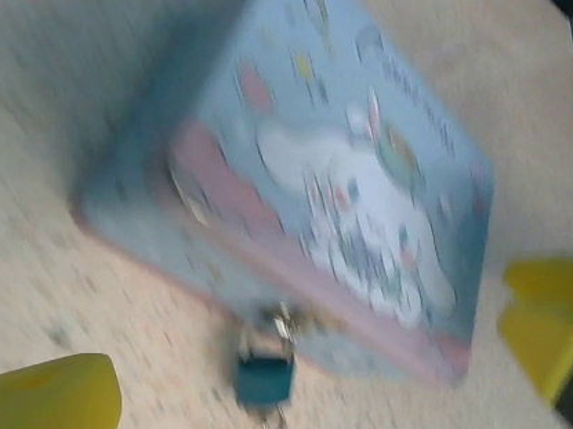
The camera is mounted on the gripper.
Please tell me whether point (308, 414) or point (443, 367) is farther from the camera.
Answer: point (308, 414)
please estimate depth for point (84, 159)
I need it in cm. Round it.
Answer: 22
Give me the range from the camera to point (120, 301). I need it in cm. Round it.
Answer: 22
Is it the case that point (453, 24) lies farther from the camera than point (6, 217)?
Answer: Yes.
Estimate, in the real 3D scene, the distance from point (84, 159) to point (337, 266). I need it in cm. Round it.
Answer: 11
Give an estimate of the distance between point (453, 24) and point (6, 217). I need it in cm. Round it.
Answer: 40
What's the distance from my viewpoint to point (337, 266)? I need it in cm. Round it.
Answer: 20
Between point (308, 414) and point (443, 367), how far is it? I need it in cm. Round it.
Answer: 8
